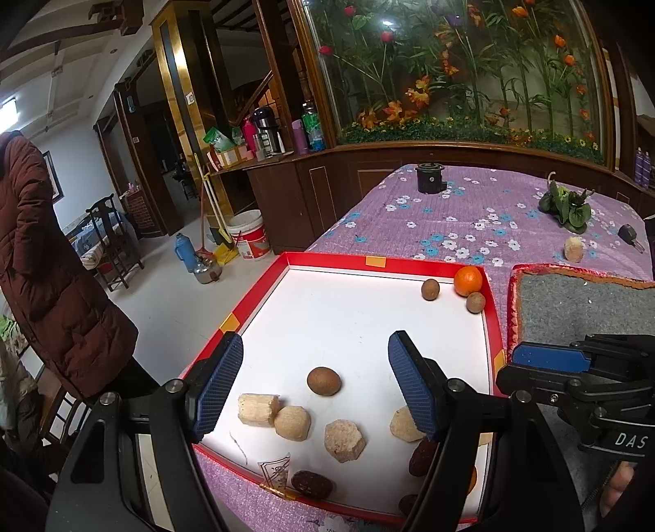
Range to pixel (425, 231)?
approx. 38.9 cm
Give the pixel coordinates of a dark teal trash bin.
can't see any dark teal trash bin
pixel (456, 303) further from lens than pixel (387, 57)
True or false?
false
Where in the image can you see a small brown fruit?
(323, 380)
